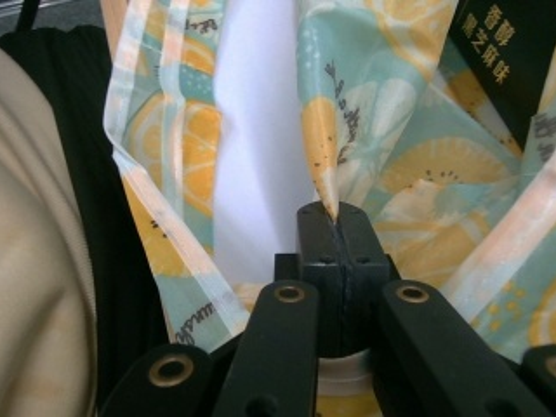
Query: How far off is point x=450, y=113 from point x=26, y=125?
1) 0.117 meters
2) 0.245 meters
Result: 2)
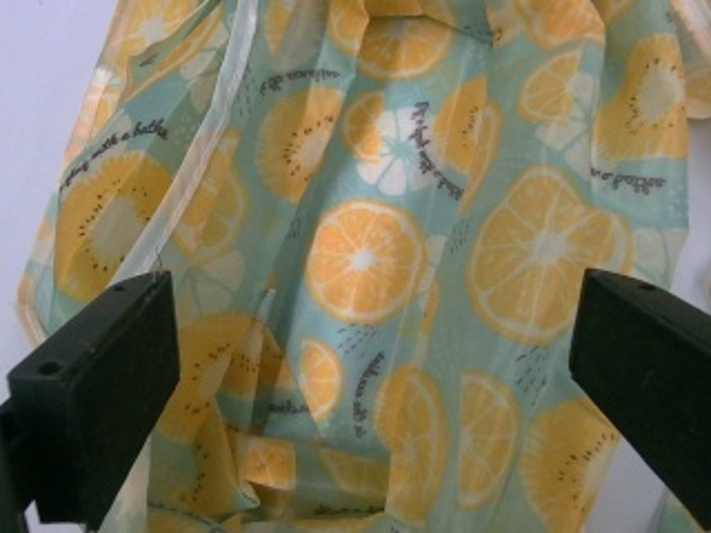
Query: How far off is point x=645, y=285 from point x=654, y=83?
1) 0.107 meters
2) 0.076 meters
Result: 1)
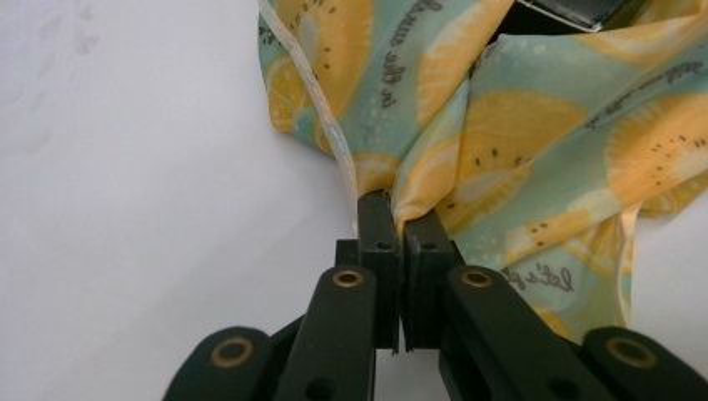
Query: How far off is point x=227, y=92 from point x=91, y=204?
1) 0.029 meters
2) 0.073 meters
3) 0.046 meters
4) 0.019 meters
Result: 2)
